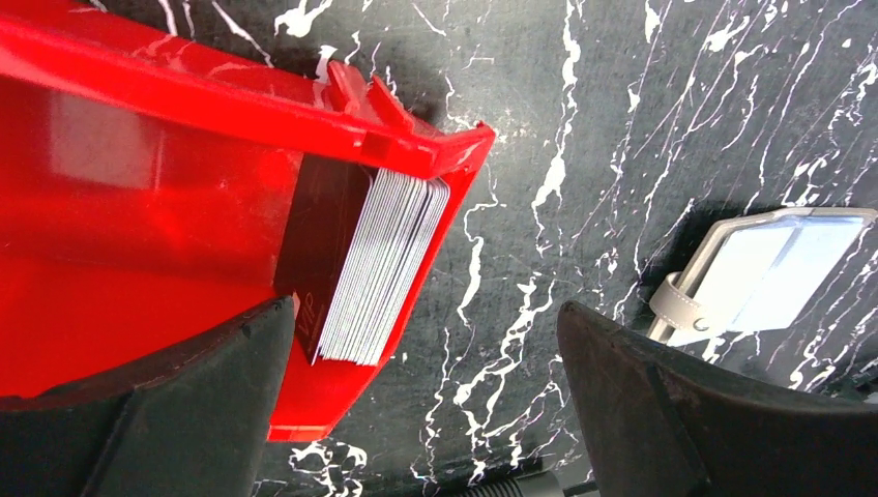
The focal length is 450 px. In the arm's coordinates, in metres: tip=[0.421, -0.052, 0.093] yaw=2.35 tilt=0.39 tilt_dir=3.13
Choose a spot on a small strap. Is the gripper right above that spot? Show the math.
Small strap: pixel (675, 308)
Where the gripper would land: (408, 270)
Offset right in the picture: about 0.170 m
Offset up in the picture: about -0.081 m
Picture right, in the arm's axes = (cos(yaw), sin(yaw)) = (cos(2.35), sin(2.35)) = (-0.703, 0.711)
Picture up, in the arm's axes = (-sin(yaw), cos(yaw)) = (-0.711, -0.703)
Move = offset right * picture right + offset up * picture up = 0.170 * (-0.703, 0.711) + (-0.081) * (-0.711, -0.703) = (-0.062, 0.178) m
Goal = tip + move = (0.421, -0.052) + (-0.062, 0.178) = (0.359, 0.126) m
Length of the move = sqrt((-0.062)^2 + 0.178^2) = 0.188 m
Lined up (within 0.02 m)? 0.188 >= 0.02, so no
